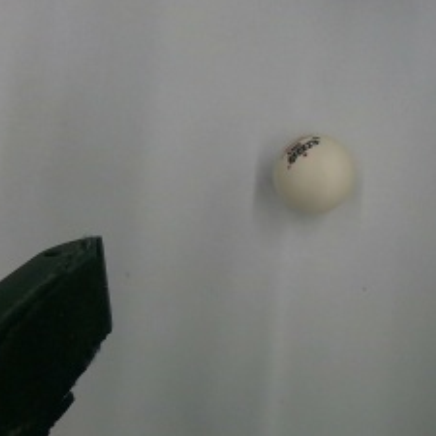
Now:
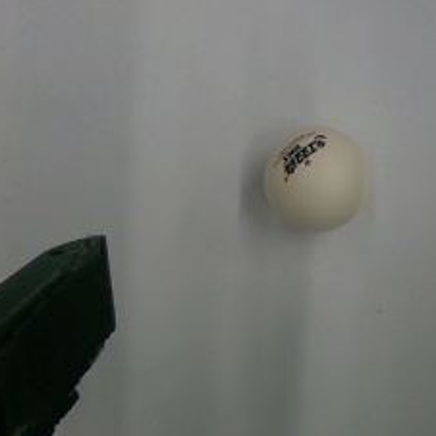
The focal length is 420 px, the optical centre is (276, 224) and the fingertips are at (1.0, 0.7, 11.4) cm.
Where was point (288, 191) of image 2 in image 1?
[290, 176]
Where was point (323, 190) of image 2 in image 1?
[319, 175]
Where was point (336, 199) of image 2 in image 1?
[328, 184]
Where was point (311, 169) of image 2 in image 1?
[309, 159]
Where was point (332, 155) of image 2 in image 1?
[325, 151]
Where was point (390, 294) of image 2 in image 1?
[377, 276]
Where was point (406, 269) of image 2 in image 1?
[390, 255]
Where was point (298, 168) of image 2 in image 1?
[298, 159]
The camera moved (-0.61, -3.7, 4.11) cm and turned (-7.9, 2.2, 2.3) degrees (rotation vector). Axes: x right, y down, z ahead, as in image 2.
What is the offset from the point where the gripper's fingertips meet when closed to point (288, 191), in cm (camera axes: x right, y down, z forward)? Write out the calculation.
In image 1: (290, 176)
Lens distortion: small
Corrected for the turn = (290, 176) rotated by (7.9, -2.2, -2.3) degrees = (271, 116)
Parallax in y = 116 - 191 = -75 px
Pixels from centre = 116 - 224 = -108 px
Depth = (focal length * move down - pixels from centre * move ahead) / parallax = (420 * (-3.7) - (-108) * 4.11) / (-75) = (-1554 - (-443.88)) / (-75) = -1110.12 / (-75) = 14.8 cm
Right of the camera = (x - centre x) * depth / focal length = (288 - 276) * 14.8 / 420 = 0.4 cm
Down from the camera = (y - centre y) * depth / focal length = (191 - 224) * 14.8 / 420 = -1.2 cm
From the fingertips = (right, down, depth) - fingertips = (0.4, -1.2, 14.8) - (1.0, 0.7, 11.4) = (-0.6, -1.9, 3.4) cm
Would the fingertips close on that exact spot? no
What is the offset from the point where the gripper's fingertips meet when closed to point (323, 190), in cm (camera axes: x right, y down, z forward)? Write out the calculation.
In image 1: (319, 175)
Lens distortion: small
Corrected for the turn = (319, 175) rotated by (7.9, -2.2, -2.3) degrees = (300, 114)
Parallax in y = 114 - 190 = -76 px
Pixels from centre = 114 - 224 = -110 px
Depth = (focal length * move down - pixels from centre * move ahead) / parallax = (420 * (-3.7) - (-110) * 4.11) / (-76) = (-1554 - (-452.1)) / (-76) = -1101.9 / (-76) = 14.5 cm
Right of the camera = (x - centre x) * depth / focal length = (323 - 276) * 14.5 / 420 = 1.6 cm
Down from the camera = (y - centre y) * depth / focal length = (190 - 224) * 14.5 / 420 = -1.2 cm
From the fingertips = (right, down, depth) - fingertips = (1.6, -1.2, 14.5) - (1.0, 0.7, 11.4) = (0.6, -1.9, 3.1) cm
Would the fingertips close on that exact spot? no
